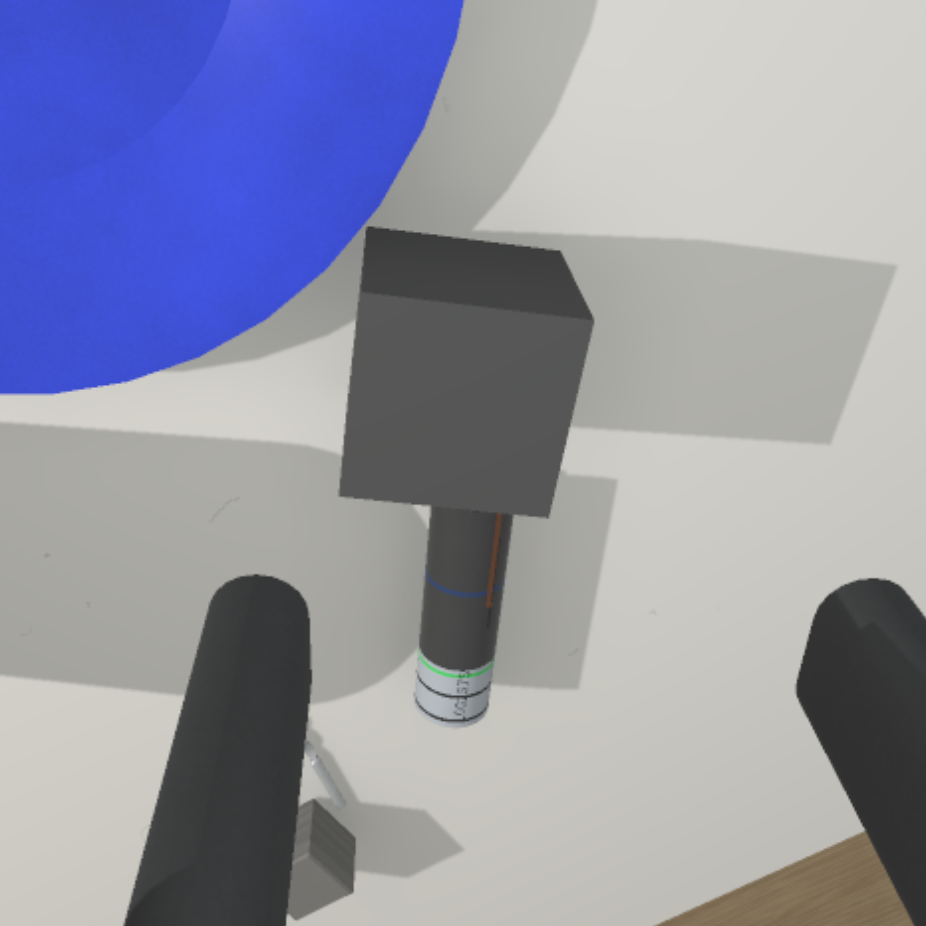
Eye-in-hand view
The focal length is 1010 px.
Q1. What's the approach distance from the fingertips to the drill bit @ (324, 775), in cm? A rough figure will do. Write numbers in words.
A1. thirteen centimetres

Q2. Before approaching the cube @ (320, 861), how far must I move horizontally and vertically to be lined up, in cm? A rough figure will do. Write numbers in words.
A2. four centimetres left; seventeen centimetres down

Q3. Lateral shift needed to align the end effector with the drill bit @ (324, 775), in cm? A rough figure will do. Write numbers in words.
A3. four centimetres left

